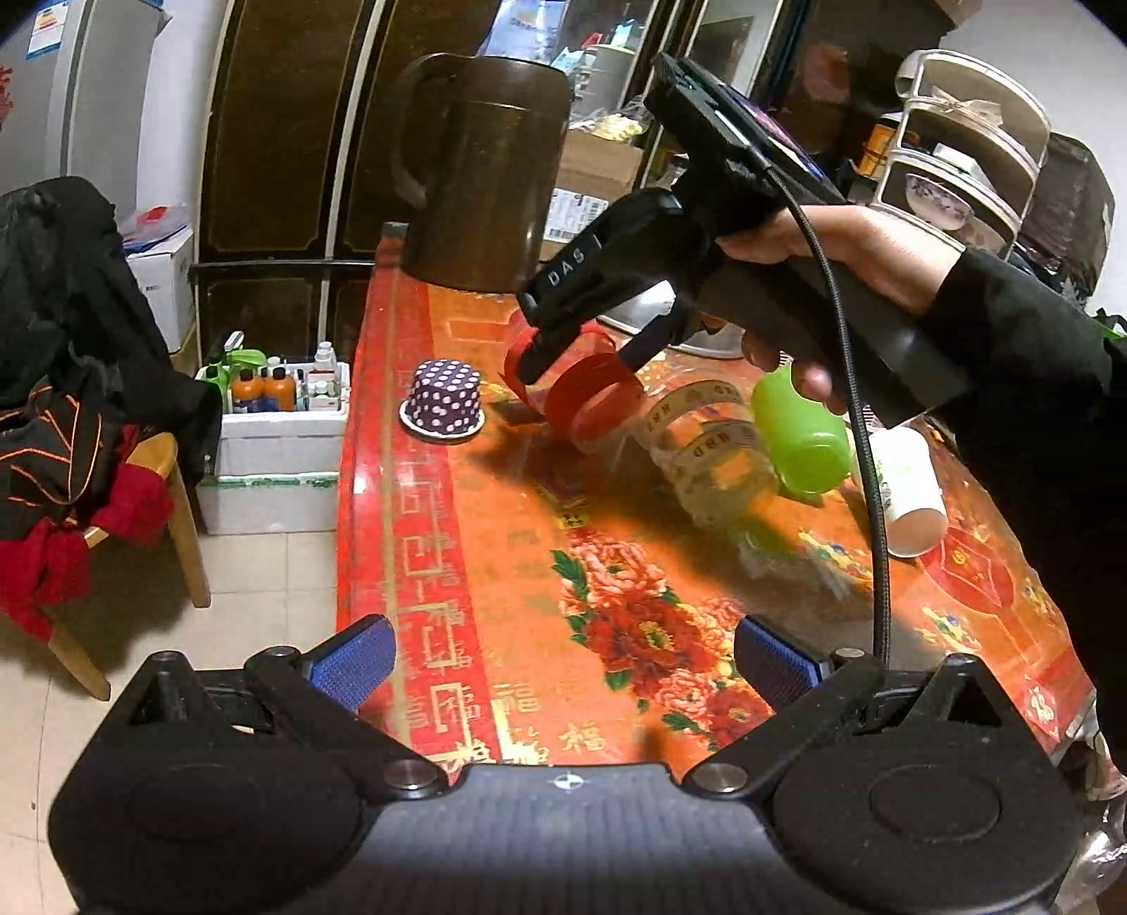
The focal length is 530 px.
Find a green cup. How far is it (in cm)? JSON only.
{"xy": [800, 430], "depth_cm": 32.8}
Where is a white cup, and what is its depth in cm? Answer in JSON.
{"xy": [906, 490], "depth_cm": 30.9}
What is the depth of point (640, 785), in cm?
5.8
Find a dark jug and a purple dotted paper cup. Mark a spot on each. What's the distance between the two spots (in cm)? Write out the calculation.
Dark jug: pixel (480, 169), depth ≈ 44.3 cm
Purple dotted paper cup: pixel (442, 400), depth ≈ 28.2 cm
Difference across the image ≈ 27.3 cm
Depth difference = 44.3 − 28.2 = 16.1 cm
Straight-line distance = √(difference across the image² + depth difference²) = √(27.3² + 16.1²) = 31.7 cm
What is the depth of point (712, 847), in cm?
4.6
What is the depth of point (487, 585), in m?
0.23
